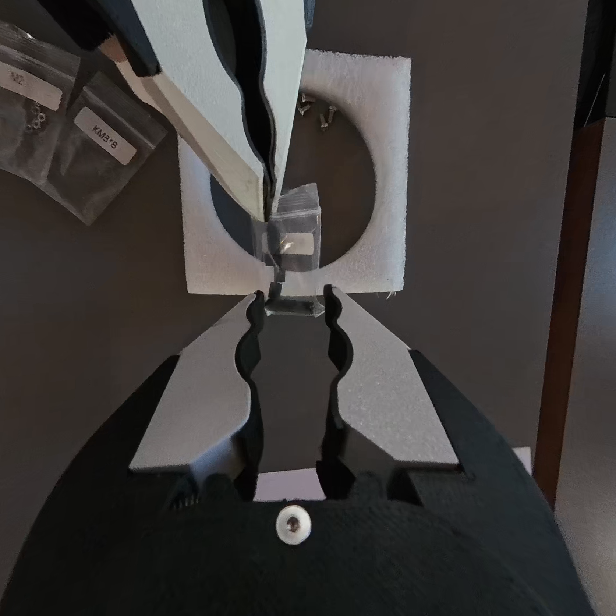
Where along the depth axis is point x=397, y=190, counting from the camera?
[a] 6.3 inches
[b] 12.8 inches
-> a
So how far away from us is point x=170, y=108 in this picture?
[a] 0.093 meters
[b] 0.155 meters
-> a
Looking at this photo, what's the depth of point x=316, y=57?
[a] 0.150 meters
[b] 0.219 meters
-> a
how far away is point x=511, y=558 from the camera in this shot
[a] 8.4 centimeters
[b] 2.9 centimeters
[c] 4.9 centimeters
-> c
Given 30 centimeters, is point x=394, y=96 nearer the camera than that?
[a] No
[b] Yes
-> b
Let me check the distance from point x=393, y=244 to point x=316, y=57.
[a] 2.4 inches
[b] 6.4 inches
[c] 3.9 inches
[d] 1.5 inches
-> c
